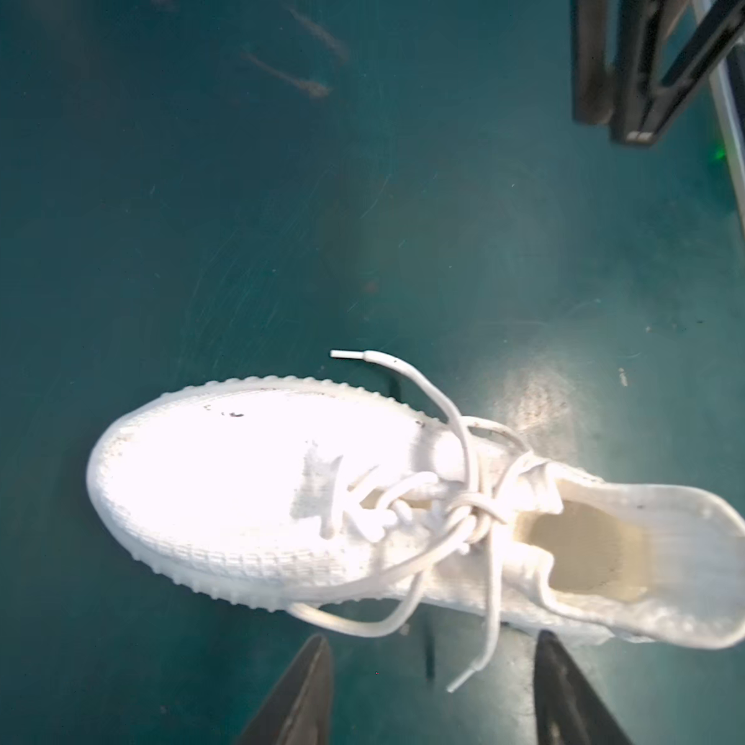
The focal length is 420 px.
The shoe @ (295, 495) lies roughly 9.3 cm from the fingertips.
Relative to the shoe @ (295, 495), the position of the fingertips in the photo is lower.
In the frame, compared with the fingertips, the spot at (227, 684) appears lower.
